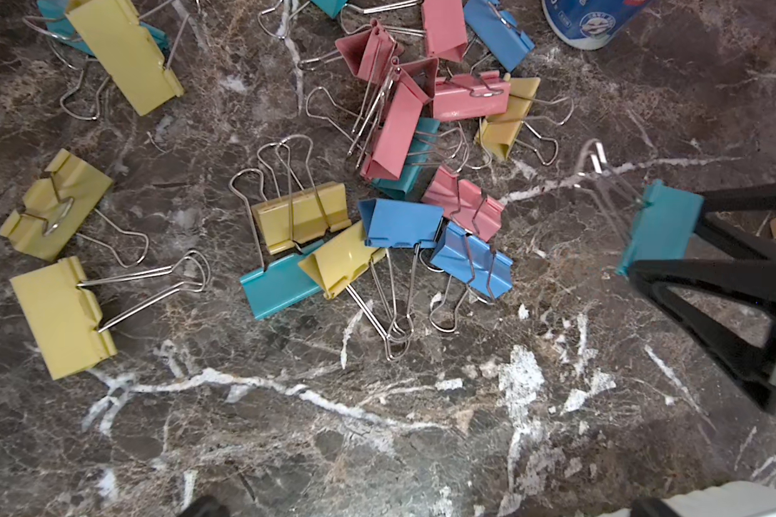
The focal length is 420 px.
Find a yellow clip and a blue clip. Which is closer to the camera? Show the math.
Yellow clip: pixel (101, 14), depth: about 19.4 cm
Blue clip: pixel (489, 20), depth: about 28.4 cm
Comparison: 19.4 < 28.4
Closer: yellow clip
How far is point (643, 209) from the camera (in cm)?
22.2
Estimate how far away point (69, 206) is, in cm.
21.2
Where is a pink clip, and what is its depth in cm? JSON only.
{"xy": [443, 17], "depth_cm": 27.3}
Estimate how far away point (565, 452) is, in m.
0.29
